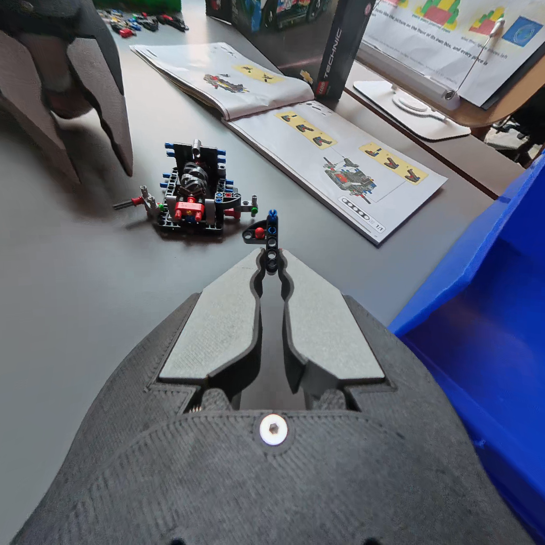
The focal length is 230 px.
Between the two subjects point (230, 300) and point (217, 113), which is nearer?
point (230, 300)

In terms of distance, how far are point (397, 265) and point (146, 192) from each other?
25.0cm

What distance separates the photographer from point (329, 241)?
0.237m

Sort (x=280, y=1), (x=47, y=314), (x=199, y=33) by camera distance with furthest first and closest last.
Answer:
(x=199, y=33), (x=280, y=1), (x=47, y=314)

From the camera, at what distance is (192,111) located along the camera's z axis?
12.70 inches

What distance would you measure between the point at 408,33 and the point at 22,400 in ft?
2.002

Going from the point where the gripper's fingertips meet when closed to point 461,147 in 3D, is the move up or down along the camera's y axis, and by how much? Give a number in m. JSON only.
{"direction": "up", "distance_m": 0.216}

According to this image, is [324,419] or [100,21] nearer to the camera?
[324,419]

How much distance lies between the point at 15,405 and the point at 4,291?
0.261 ft

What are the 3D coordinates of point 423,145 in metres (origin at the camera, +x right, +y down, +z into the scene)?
(0.263, -0.221, 0.399)

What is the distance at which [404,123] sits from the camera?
425mm

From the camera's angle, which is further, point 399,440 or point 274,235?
point 274,235

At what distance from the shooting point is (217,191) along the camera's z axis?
0.211 m

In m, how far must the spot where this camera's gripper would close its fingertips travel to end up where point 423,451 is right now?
0.122

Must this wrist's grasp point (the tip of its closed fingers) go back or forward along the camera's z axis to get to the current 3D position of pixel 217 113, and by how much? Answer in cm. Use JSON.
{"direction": "forward", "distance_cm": 17.8}

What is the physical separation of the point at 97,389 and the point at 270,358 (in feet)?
0.355

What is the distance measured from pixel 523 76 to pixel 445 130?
0.145m

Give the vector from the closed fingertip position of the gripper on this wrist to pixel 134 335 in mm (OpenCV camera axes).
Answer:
(-95, 58, 5)

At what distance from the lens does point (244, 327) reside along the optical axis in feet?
0.261

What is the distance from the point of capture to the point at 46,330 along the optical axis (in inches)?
5.90

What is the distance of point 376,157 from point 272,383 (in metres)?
0.342

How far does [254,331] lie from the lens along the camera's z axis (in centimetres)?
7.8

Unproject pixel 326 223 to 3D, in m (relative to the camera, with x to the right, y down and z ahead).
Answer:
(0.059, -0.053, 0.251)

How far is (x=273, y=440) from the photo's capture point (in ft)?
0.173

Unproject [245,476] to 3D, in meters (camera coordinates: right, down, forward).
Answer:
(-0.005, 0.038, 0.043)

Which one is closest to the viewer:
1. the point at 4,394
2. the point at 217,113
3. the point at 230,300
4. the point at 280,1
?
the point at 230,300

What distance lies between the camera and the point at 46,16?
0.166 meters
